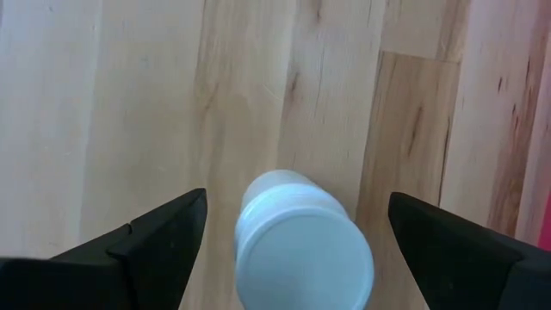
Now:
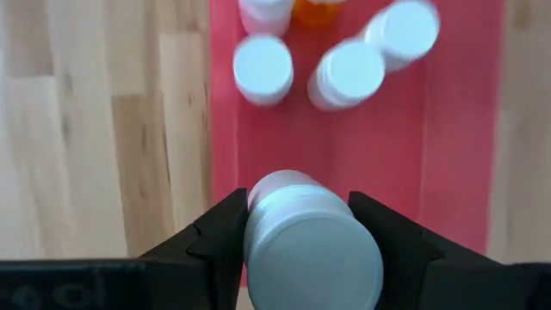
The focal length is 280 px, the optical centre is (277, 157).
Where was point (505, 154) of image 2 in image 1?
out of view
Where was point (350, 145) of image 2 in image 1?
out of view
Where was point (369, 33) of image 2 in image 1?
out of view
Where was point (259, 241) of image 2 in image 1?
moved
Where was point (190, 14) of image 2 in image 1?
out of view
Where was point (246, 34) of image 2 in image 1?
out of view
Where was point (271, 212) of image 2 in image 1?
moved
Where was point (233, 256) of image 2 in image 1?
on the gripper
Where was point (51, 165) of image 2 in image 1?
[253, 146]
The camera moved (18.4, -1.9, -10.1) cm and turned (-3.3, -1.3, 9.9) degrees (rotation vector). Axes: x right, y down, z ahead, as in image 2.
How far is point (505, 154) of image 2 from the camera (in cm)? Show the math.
In image 1: out of view, so can't triangulate
Estimated depth ~ 25.6 cm
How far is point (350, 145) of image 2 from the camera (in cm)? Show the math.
In image 1: out of view, so can't triangulate
Estimated depth ~ 24.8 cm
